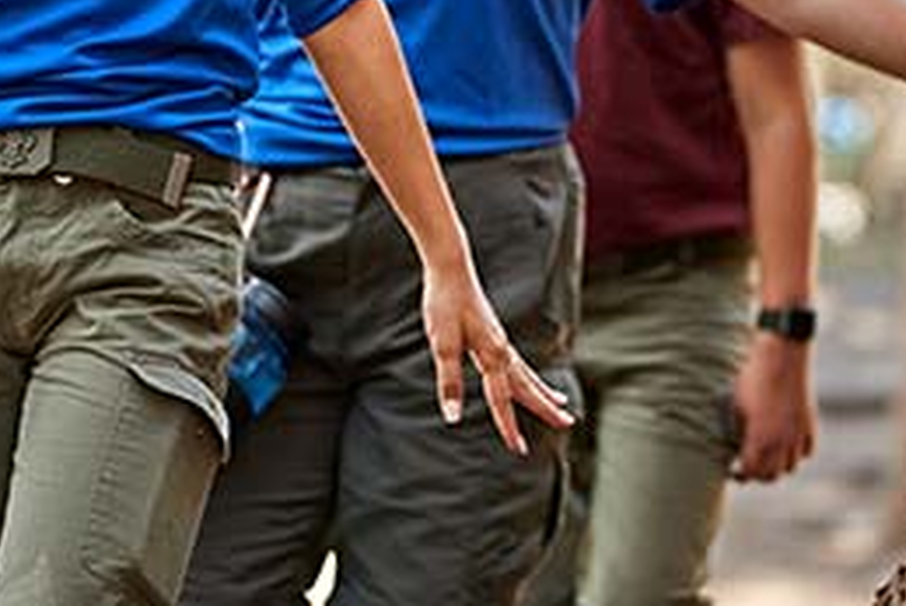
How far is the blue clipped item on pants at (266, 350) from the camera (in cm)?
878.9
